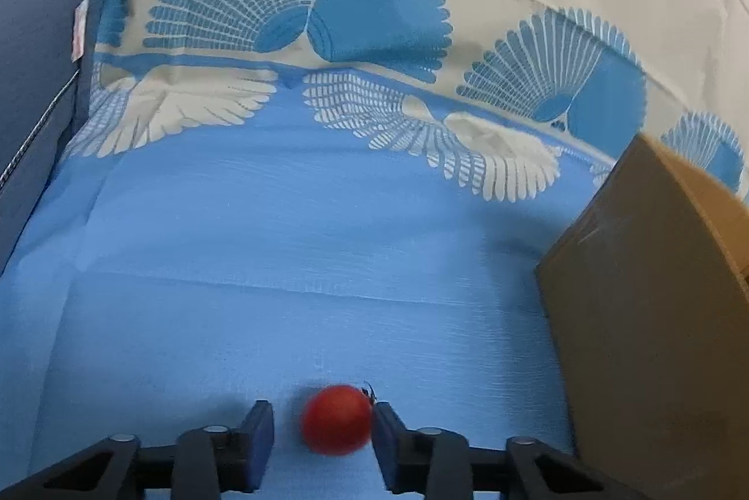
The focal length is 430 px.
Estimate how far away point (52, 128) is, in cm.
25.4
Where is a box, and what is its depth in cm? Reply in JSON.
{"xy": [668, 288], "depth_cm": 16.5}
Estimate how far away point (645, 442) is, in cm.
16.4
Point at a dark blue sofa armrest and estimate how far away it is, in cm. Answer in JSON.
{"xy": [0, 89], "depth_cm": 17.1}
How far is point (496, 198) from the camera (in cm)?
32.1
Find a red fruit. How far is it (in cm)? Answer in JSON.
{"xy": [337, 415], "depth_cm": 17.3}
